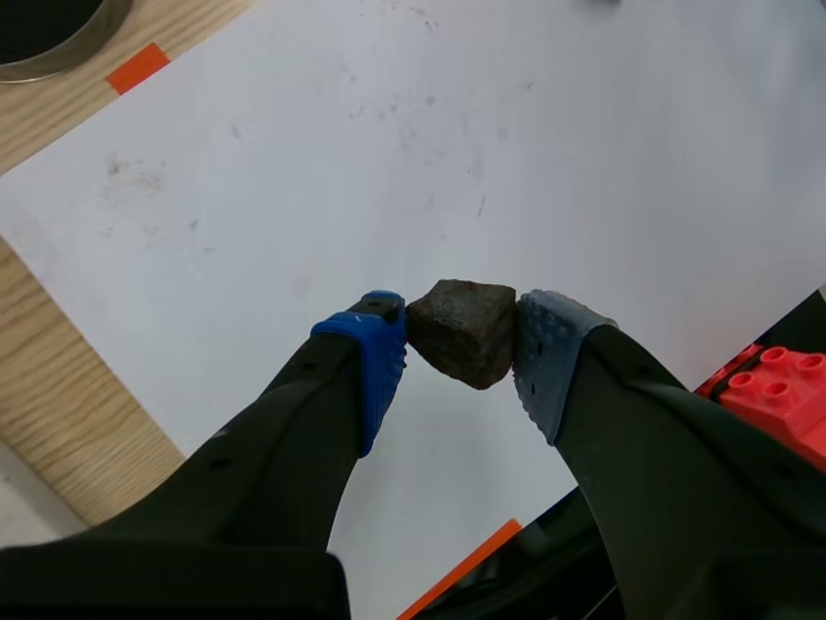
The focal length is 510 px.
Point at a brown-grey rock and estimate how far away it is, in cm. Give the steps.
Position in the image: (461, 330)
Edge pixels: (406, 330), (513, 337)
Size in pixels = sqrt((513 - 406)^2 + (337 - 330)^2) = 107 px
True size: about 2.7 cm
Distance = focal length * true size / size in pixels = 510 * 2.7 / 107 = 12.9 cm
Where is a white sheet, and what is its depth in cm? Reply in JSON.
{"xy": [518, 155], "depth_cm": 18.7}
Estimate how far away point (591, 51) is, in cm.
18.8
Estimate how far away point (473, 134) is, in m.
0.184
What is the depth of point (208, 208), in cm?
17.2
